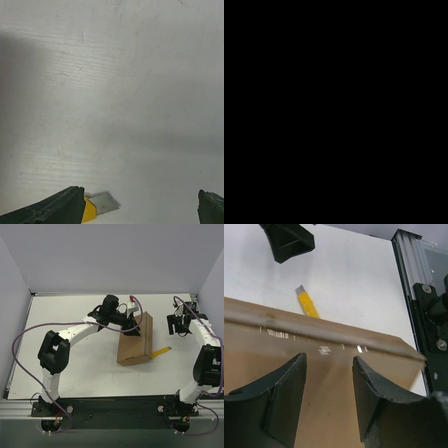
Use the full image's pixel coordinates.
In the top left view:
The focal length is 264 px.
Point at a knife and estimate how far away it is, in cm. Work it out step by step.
Position in the image: (96, 206)
Endpoints: (92, 194), (101, 214)
Size in pixels = √((101 - 92)² + (214 - 194)²) = 22 px
Real size ≈ 2.1 cm
Distance from the camera = focal length · real size / size in pixels = 264 · 2.1 / 22 = 25.2 cm
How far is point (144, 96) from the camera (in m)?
0.23
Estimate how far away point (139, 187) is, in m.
0.24
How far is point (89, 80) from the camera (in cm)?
22.3
